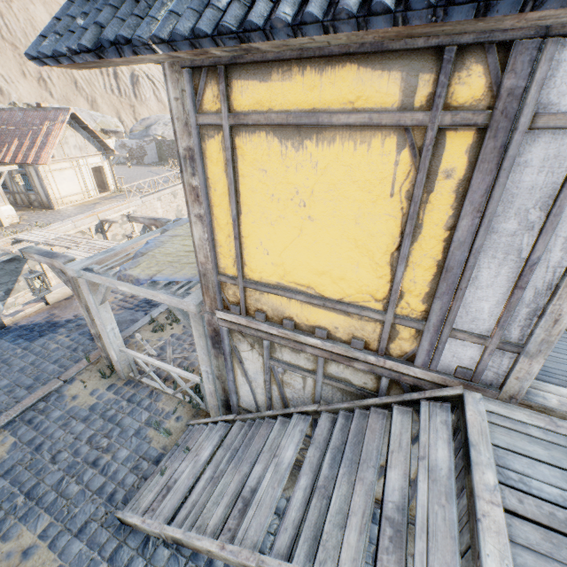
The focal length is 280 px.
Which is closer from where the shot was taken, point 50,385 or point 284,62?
point 284,62

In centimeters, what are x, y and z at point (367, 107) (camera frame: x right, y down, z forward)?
(65, -136, 219)

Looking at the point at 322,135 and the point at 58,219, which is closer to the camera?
the point at 322,135

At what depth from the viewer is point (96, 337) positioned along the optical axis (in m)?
6.61

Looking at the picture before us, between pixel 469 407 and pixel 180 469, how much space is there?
4.33m

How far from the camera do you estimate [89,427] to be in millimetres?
5750

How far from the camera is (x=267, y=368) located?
4055 mm

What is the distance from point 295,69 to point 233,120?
0.70 meters

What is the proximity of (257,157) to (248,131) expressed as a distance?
0.23 metres

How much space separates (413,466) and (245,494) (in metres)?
2.23

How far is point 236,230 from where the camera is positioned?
321 cm

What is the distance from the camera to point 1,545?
4.17 m

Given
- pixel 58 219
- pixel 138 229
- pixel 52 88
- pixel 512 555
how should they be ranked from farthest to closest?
pixel 52 88
pixel 138 229
pixel 58 219
pixel 512 555

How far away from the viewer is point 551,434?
2.45 meters

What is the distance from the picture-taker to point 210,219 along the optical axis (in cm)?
331

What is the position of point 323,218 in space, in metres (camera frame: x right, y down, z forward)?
(0.39, -0.63, 2.74)

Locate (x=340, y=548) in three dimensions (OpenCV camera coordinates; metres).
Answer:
(0.46, 2.12, 2.27)

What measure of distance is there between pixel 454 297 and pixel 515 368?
34.1 inches

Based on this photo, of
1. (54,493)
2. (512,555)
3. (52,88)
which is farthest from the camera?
(52,88)

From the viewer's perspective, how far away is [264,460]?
3.67 metres

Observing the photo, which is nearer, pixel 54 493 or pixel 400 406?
pixel 400 406

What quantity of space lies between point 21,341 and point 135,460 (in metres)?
5.65

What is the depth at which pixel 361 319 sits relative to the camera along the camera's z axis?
310 centimetres
